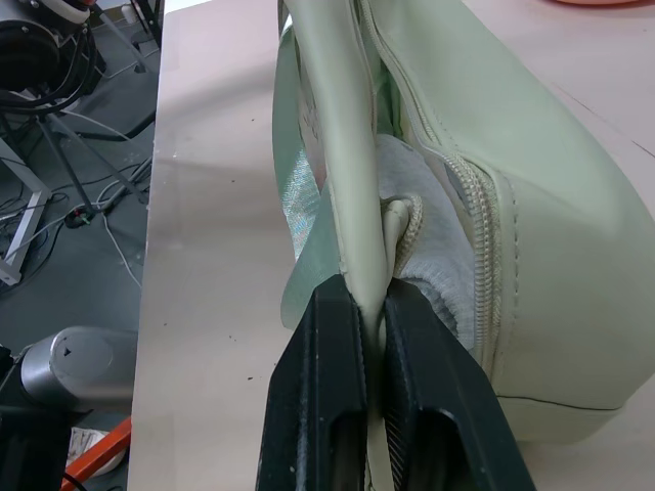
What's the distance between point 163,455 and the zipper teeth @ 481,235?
8 in.
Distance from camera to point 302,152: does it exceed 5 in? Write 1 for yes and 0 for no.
1
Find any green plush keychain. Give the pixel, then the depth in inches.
Not in this picture.
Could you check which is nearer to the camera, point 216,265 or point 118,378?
Point 216,265.
